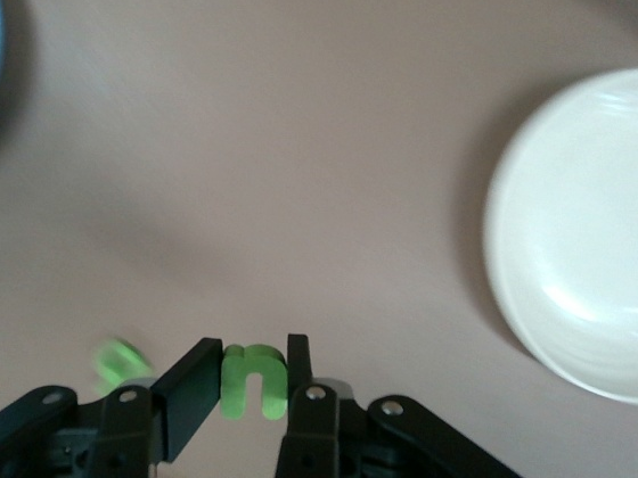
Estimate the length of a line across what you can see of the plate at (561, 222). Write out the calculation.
Actual span ≈ 16.7 cm
Edge pixels: (561, 92), (561, 375)
Span in the image = 375 - 92 = 283 px
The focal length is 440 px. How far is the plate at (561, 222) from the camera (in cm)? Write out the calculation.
Distance from the camera = focal length × actual span / span in the image = 440 × 16.7 / 283 = 26.0 cm
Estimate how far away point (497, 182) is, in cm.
26.4
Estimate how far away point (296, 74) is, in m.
0.276
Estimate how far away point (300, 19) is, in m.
0.277
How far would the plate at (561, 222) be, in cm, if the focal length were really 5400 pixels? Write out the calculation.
Distance from the camera = focal length × actual span / span in the image = 5400 × 16.7 / 283 = 318.7 cm
